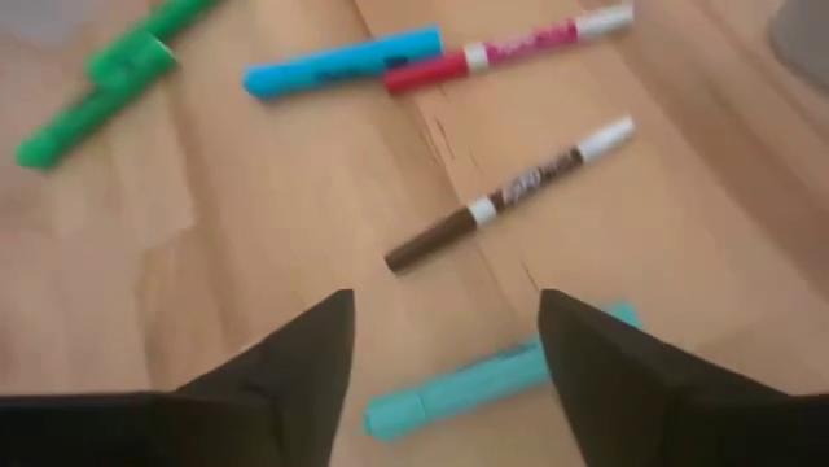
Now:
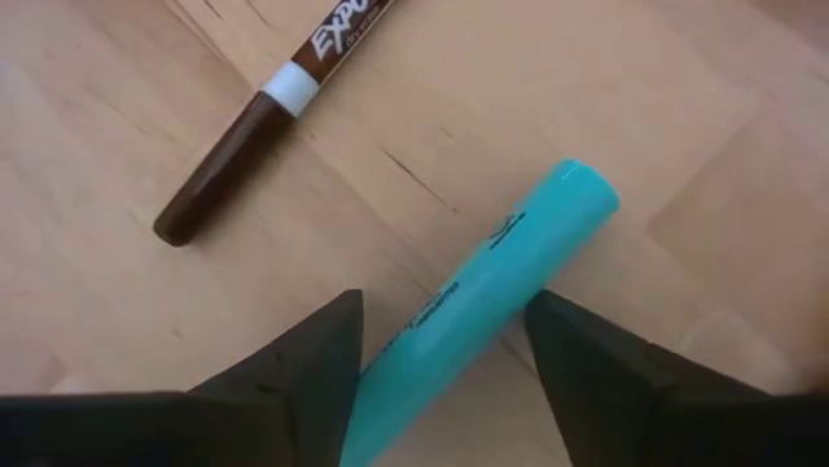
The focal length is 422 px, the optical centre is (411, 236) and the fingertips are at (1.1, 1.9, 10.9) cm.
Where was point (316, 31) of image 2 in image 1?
[506, 187]
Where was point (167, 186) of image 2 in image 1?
[395, 238]
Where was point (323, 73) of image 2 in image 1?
[502, 209]
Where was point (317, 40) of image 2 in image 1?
[506, 192]
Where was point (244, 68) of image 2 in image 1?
[458, 189]
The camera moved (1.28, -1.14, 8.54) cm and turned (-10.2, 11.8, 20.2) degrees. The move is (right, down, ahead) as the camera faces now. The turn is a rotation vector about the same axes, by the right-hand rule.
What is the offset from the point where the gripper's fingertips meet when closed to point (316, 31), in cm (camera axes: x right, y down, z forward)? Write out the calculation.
In image 1: (506, 187)
Lens distortion: small
Without the rotation = (506, 187) rotated by (10.2, -11.8, -20.2) degrees = (385, 96)
Disparity in x = 385 - 316 = 69 px
Pixels from centre = 385 - 411 = -26 px
Depth = (focal length × move right - pixels from centre × move ahead) / disparity = (422 × 1.28 - (-26) × 8.54) / 69 = (540.16 - (-222.04)) / 69 = 762.2 / 69 = 11.0 cm
Right of the camera = (x - centre x) × depth / focal length = (316 - 411) × 11.0 / 422 = -2.5 cm
Down from the camera = (y - centre y) × depth / focal length = (31 - 236) × 11.0 / 422 = -5.3 cm
Offset = (right, down, depth) - fingertips = (-2.5, -5.3, 11.0) - (1.1, 1.9, 10.9) = (-3.6, -7.2, 0.1) cm
Is that point where the fingertips would close? no
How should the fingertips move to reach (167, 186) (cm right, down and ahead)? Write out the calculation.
In image 1: (395, 238)
Lens distortion: small
Without the rotation = (395, 238) rotated by (10.2, -11.8, -20.2) degrees = (295, 184)
Disparity in x = 295 - 167 = 128 px
Pixels from centre = 295 - 411 = -116 px
Depth = (focal length × move right - pixels from centre × move ahead) / disparity = (422 × 1.28 - (-116) × 8.54) / 128 = (540.16 - (-990.64)) / 128 = 1530.8 / 128 = 12.0 cm
Right of the camera = (x - centre x) × depth / focal length = (167 - 411) × 12.0 / 422 = -6.9 cm
Down from the camera = (y - centre y) × depth / focal length = (186 - 236) × 12.0 / 422 = -1.4 cm
Offset = (right, down, depth) - fingertips = (-6.9, -1.4, 12.0) - (1.1, 1.9, 10.9) = (-8.0, -3.3, 1.1) cm
Is that point where the fingertips would close? no
